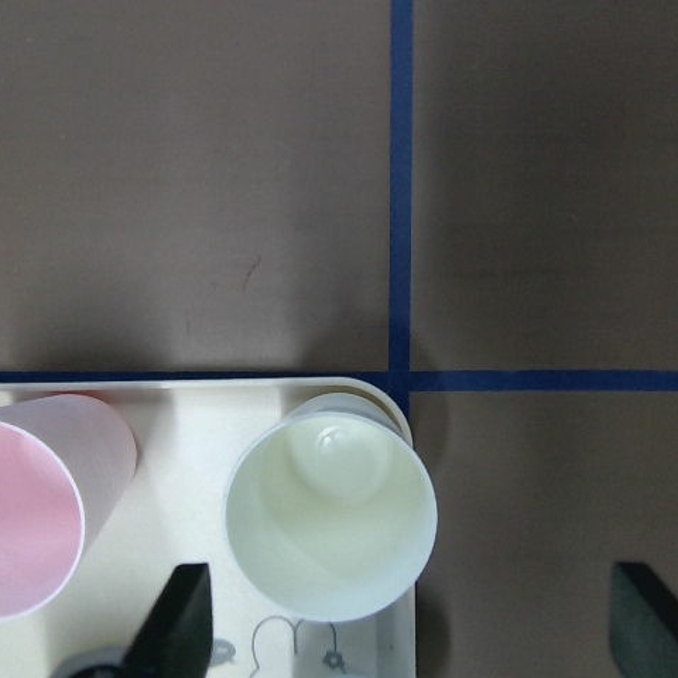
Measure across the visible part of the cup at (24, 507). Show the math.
Actual span ~ 7.8 cm
Edge pixels: (24, 401), (24, 613)
Span in pixels = 613 - 401 = 212 px
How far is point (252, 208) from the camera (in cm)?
30.0
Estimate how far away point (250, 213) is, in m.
0.301
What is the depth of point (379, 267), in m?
0.304
